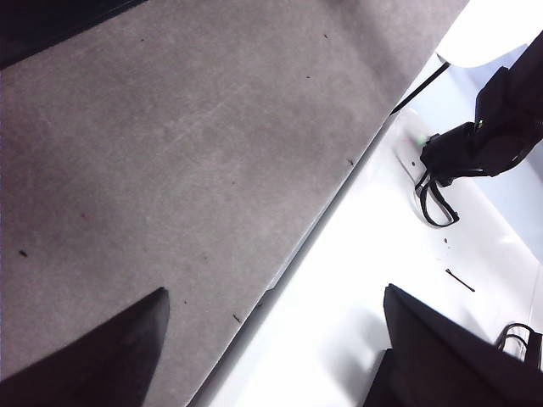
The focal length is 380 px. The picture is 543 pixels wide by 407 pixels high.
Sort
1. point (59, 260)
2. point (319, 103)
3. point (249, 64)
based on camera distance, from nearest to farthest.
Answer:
point (59, 260) < point (249, 64) < point (319, 103)

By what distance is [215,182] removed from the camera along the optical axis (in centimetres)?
33.5

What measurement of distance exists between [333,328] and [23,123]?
0.301m

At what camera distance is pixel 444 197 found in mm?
499

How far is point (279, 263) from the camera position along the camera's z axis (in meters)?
0.349

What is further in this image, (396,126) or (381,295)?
(396,126)

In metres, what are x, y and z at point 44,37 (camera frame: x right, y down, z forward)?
(-0.173, -0.123, 0.286)

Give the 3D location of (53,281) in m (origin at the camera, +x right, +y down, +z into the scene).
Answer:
(-0.147, 0.051, 0.253)

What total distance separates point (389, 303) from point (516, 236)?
0.566 meters

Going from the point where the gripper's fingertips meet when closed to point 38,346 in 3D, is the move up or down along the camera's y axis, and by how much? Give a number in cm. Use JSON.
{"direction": "down", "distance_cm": 5.9}

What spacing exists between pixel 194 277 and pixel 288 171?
0.141 m

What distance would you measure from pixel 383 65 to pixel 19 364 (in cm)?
49.5

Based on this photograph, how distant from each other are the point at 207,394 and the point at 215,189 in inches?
6.34

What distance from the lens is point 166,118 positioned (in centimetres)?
32.5

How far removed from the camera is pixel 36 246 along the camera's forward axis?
0.253 m

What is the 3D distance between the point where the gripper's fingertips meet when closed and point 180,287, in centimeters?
19.2

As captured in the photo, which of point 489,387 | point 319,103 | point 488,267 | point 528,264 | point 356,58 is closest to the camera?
point 489,387

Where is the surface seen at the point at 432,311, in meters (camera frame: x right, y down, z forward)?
(0.040, 0.028, 0.101)

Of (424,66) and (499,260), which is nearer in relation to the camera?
(499,260)

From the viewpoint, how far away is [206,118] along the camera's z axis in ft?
1.136

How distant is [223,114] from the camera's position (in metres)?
0.357

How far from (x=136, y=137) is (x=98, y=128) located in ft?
0.089

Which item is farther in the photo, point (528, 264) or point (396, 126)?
point (528, 264)

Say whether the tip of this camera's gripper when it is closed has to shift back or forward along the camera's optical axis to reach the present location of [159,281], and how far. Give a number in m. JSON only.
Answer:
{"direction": "forward", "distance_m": 0.165}

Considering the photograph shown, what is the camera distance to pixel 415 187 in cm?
47.8

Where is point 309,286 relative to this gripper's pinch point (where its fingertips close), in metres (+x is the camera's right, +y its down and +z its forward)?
(0.028, 0.047, 0.235)

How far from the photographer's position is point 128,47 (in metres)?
0.323
